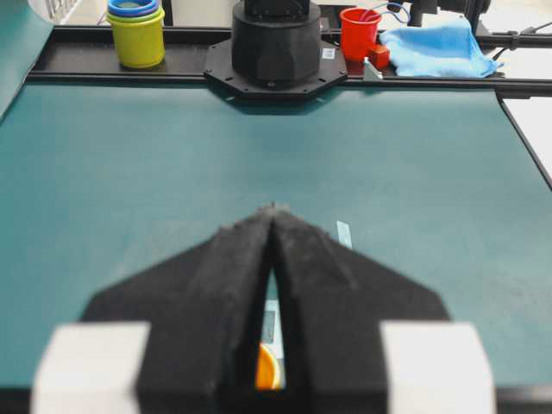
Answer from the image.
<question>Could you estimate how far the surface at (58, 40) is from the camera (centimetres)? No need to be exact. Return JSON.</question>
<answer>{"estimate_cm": 96}</answer>
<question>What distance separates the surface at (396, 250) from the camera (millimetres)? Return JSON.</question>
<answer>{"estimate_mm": 532}</answer>
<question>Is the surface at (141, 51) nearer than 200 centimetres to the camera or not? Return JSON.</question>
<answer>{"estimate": true}</answer>
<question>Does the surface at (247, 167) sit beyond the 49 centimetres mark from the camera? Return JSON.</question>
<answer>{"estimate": true}</answer>
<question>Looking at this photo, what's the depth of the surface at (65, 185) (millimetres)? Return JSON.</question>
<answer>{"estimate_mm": 625}</answer>
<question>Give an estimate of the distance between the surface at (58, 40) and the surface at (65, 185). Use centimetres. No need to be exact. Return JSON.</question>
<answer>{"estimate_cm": 45}</answer>
